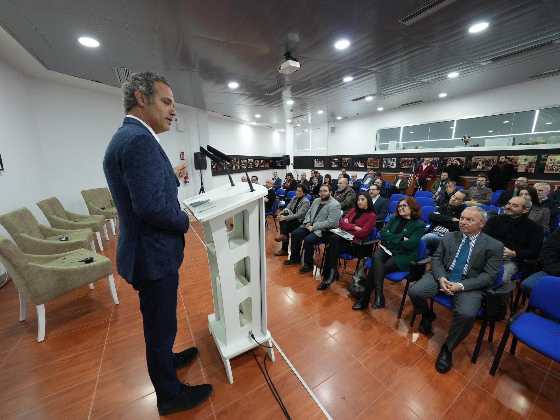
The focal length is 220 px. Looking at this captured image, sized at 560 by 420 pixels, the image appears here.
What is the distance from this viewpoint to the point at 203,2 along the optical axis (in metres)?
2.34

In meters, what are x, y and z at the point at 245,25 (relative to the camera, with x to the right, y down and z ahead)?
(-0.45, -2.38, 2.81)

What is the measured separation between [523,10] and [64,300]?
667 cm

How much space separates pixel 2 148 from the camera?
10.6 feet

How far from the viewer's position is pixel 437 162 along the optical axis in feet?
24.9

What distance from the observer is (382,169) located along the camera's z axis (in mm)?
9191

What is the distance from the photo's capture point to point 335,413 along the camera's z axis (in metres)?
1.48

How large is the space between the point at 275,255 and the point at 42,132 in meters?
5.64

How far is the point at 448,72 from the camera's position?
475 centimetres

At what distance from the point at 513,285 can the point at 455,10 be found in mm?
3123

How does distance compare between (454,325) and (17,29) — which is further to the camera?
(17,29)

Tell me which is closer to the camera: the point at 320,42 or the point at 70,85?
the point at 320,42

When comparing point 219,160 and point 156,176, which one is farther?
point 219,160

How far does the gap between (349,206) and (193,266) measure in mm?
3091

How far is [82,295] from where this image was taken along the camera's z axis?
9.18 feet

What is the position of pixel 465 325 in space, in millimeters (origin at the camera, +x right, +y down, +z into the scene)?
(1498, 935, 1788)

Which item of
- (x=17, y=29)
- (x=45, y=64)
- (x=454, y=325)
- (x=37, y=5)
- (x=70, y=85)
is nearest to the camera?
(x=454, y=325)

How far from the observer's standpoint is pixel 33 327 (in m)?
2.25

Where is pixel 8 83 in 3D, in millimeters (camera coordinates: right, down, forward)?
(-4640, -2163, 3651)

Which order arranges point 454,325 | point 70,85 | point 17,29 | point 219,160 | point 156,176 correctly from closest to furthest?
point 156,176 < point 219,160 < point 454,325 < point 17,29 < point 70,85

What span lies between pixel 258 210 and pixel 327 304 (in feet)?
5.78

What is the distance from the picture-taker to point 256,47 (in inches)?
132

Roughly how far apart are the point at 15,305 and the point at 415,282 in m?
4.60
